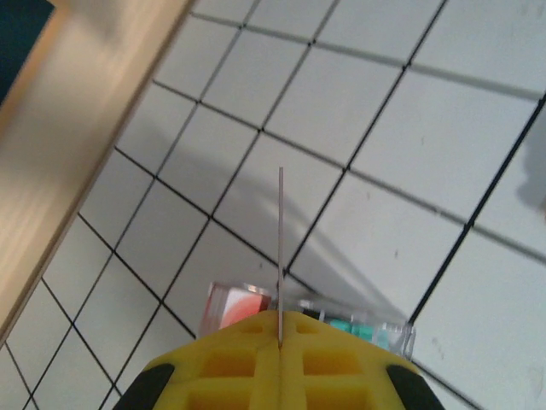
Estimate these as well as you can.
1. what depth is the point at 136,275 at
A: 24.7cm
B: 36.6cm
B
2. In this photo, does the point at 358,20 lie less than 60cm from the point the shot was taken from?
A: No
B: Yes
B
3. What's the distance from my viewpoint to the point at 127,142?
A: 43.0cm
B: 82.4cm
A
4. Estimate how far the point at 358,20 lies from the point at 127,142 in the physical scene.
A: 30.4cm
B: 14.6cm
A
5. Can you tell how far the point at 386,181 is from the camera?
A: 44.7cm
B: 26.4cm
B
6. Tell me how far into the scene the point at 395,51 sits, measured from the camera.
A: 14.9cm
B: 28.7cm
B
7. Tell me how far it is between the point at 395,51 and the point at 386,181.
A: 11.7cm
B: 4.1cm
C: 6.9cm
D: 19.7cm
A
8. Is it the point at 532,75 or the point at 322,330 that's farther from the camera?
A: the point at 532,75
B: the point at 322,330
A
